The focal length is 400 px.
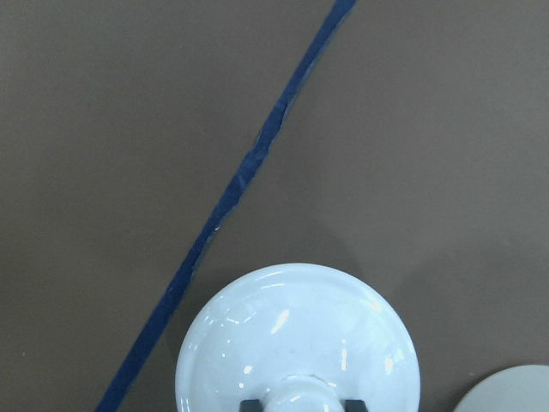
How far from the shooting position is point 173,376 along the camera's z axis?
8.08 inches

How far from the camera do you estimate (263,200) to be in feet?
0.679

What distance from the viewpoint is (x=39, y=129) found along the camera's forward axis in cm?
20.2

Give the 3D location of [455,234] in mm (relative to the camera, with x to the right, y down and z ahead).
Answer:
(96, 14, 211)

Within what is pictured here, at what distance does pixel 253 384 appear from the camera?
164 mm

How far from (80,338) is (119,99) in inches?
4.88

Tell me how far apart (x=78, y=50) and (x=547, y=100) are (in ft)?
0.811

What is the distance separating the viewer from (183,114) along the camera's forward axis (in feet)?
0.672

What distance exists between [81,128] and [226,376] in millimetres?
141

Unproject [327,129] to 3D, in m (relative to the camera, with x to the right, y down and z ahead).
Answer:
(0.027, -0.041, 0.208)

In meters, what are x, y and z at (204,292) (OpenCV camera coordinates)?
(-0.036, 0.043, 0.206)

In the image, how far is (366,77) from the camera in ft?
0.683

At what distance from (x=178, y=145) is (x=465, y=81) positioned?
15.4cm

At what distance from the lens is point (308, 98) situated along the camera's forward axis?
207 mm

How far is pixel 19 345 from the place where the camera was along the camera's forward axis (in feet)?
0.664

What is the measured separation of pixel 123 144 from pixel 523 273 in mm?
221

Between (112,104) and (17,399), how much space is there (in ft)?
0.520

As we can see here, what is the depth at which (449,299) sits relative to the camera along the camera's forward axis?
21.1cm
